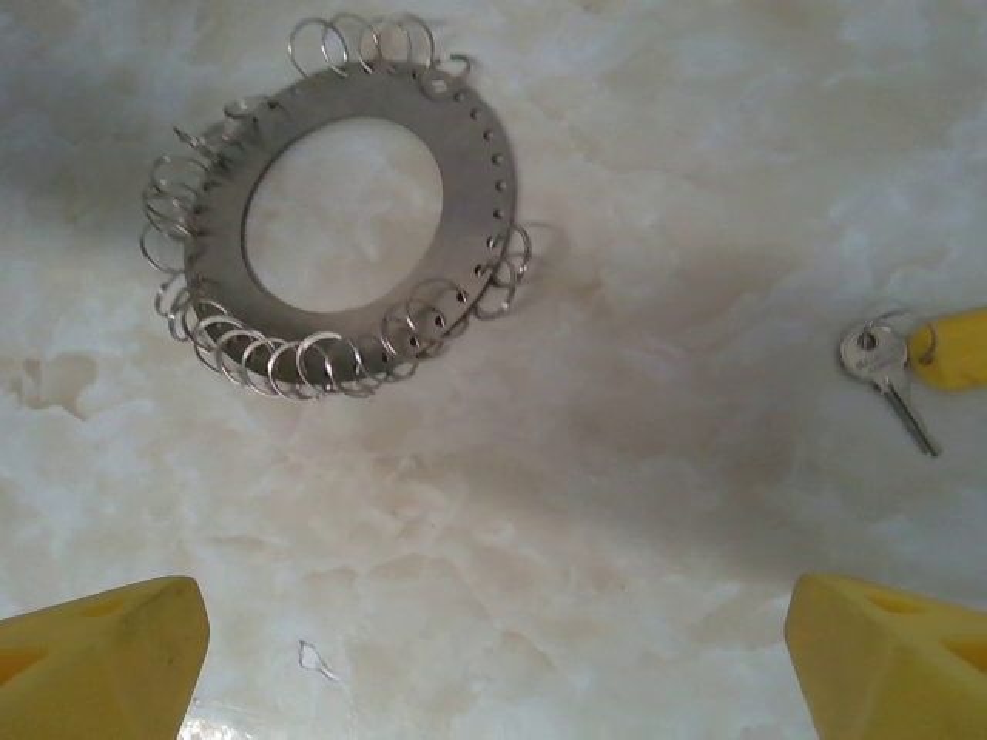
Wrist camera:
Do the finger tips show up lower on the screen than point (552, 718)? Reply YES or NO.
NO
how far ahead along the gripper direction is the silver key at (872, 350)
99 mm
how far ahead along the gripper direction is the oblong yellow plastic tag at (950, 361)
90 mm
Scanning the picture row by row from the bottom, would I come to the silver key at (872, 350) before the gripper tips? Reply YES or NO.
NO
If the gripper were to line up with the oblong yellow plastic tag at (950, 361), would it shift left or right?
right
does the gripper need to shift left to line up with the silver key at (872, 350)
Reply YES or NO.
NO
